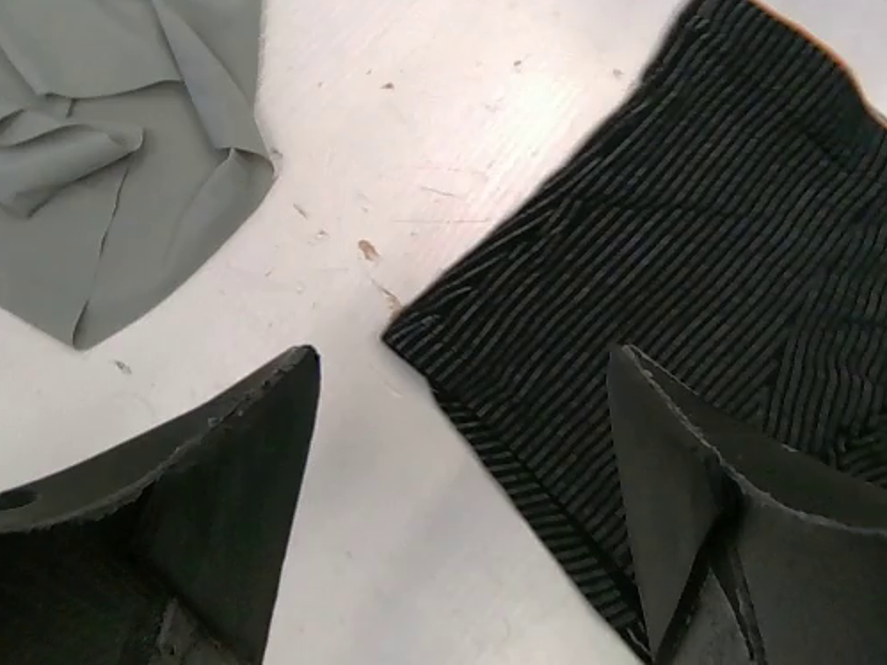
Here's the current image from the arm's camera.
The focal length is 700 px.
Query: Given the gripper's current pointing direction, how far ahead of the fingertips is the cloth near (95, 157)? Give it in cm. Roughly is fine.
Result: 12 cm.
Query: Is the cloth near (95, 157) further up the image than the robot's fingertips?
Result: Yes.
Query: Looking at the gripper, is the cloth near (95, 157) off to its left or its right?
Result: Left.
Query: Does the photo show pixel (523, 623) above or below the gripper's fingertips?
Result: Below.
